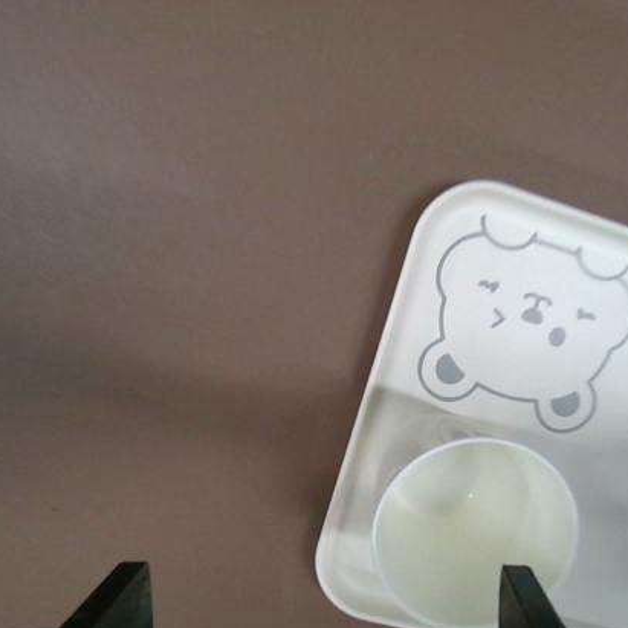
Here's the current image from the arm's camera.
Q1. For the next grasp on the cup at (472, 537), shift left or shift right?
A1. right

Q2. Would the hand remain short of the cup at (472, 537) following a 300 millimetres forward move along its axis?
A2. No

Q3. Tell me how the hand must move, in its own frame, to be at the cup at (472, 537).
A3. Right by 66 millimetres / down by 32 millimetres / forward by 132 millimetres

